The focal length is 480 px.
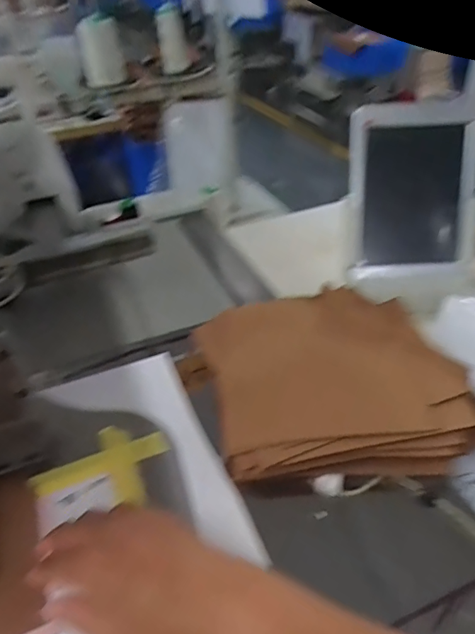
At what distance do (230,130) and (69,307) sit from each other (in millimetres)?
607

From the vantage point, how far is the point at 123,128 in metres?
1.690

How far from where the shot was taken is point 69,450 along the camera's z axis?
17.79 inches

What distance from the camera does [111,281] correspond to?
0.662 meters

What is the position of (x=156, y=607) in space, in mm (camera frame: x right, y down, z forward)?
(-48, 171, 281)

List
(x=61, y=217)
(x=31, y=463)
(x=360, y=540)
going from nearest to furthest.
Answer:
(x=360, y=540) → (x=31, y=463) → (x=61, y=217)

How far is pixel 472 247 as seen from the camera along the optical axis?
0.597 metres

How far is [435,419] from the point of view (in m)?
0.432

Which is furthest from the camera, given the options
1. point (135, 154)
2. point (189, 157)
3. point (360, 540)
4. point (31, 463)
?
point (135, 154)

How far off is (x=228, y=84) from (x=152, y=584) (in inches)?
37.11

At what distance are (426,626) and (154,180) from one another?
0.900m

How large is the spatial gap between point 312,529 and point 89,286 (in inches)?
16.51

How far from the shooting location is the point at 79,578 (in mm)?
307

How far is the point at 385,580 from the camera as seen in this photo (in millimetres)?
366

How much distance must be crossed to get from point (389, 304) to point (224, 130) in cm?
60.9

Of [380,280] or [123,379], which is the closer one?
[123,379]

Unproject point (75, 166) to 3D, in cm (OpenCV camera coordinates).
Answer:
(-68.6, -63.8, 202.5)

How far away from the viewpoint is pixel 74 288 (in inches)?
24.72

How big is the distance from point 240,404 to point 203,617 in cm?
20.7

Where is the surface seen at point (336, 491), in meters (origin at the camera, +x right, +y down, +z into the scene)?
(0.085, 0.150, 0.411)

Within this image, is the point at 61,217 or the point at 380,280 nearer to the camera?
the point at 380,280

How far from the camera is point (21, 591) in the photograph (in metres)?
0.349

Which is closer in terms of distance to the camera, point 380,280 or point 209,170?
point 380,280
